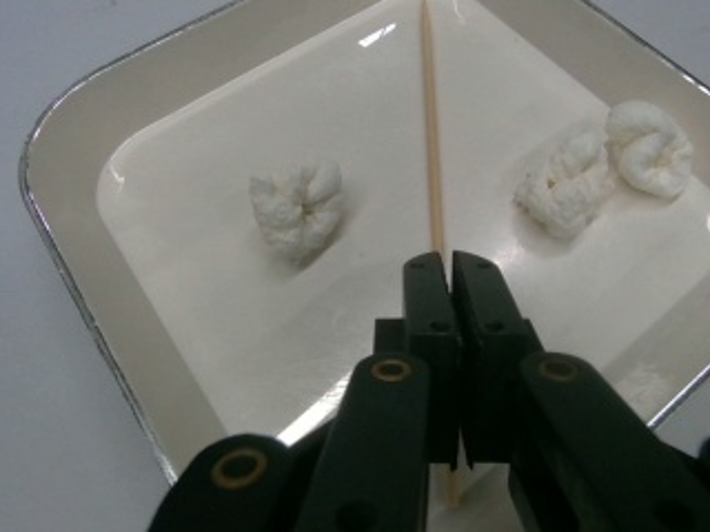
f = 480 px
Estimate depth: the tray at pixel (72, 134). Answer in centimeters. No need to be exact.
Roughly 13 centimeters.
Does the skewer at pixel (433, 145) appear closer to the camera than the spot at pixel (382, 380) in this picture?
nope
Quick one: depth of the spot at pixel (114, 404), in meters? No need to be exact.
About 0.12 meters from the camera.
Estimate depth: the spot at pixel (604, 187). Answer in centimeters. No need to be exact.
About 12 centimeters.
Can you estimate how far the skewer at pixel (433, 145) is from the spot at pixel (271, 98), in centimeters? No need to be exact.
Just about 5 centimeters.
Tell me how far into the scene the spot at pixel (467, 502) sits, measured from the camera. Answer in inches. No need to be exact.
Around 4 inches.
